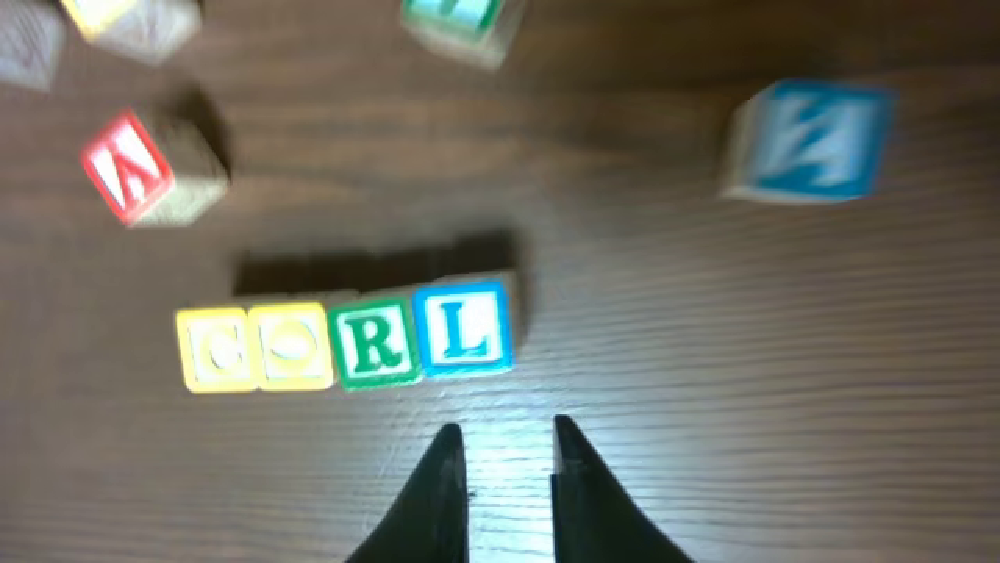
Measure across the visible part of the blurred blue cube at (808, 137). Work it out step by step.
True span ≈ 3.3 cm
Edges: (802, 202), (815, 81)
Span in pixels = √((815 − 802)² + (202 − 81)²) = 122 px
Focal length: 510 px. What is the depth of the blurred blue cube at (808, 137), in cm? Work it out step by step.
Distance = focal length × true span / span in pixels = 510 × 3.3 / 122 = 13.8 cm
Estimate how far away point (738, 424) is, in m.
0.182
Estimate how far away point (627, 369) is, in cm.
18.6
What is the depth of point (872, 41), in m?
0.160
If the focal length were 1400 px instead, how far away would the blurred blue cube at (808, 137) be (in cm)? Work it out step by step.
Distance = focal length × true span / span in pixels = 1400 × 3.3 / 122 = 37.9 cm
